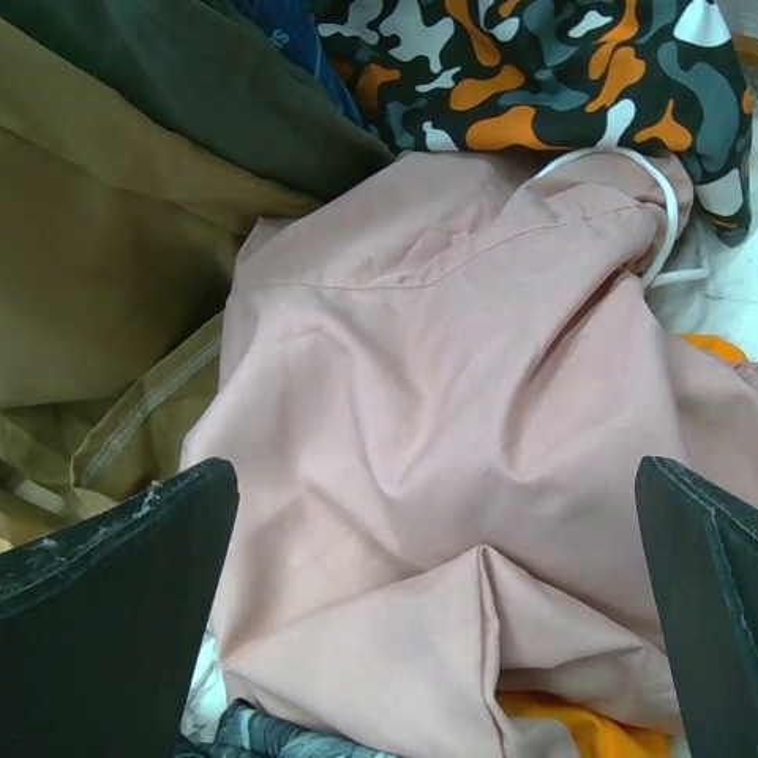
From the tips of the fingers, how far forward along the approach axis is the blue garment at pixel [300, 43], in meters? about 0.251 m
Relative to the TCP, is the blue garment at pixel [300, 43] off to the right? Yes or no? no
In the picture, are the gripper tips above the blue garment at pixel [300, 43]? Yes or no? no
